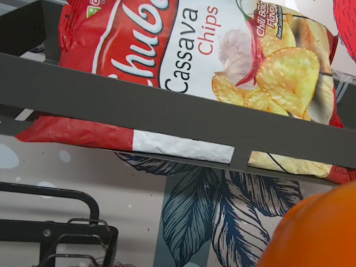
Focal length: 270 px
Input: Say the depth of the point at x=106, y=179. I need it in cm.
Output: 40.5cm
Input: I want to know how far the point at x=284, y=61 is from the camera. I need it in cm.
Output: 24.6cm
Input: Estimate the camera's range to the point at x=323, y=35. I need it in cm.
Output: 25.3cm
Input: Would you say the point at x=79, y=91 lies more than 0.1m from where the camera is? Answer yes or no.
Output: yes
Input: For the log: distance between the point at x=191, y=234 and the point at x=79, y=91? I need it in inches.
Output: 11.3in
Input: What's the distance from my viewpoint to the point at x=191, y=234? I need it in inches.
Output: 16.5in
